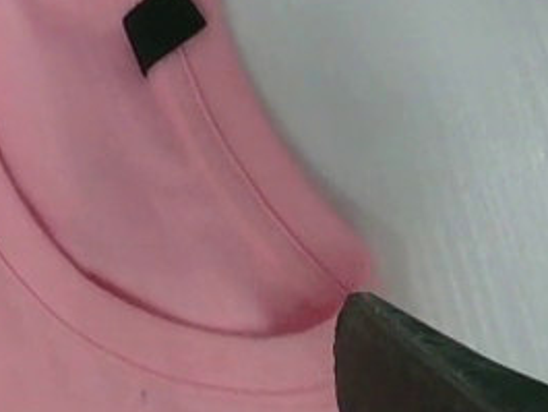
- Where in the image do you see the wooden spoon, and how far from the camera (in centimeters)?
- I don't see a wooden spoon.
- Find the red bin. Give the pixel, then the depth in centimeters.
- I can't see the red bin here.
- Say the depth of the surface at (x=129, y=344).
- 24.6 centimeters.
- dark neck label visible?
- yes
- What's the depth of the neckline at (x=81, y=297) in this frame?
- About 24.6 centimeters.
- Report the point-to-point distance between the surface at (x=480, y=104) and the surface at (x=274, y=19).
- Close to 5.3 centimeters.
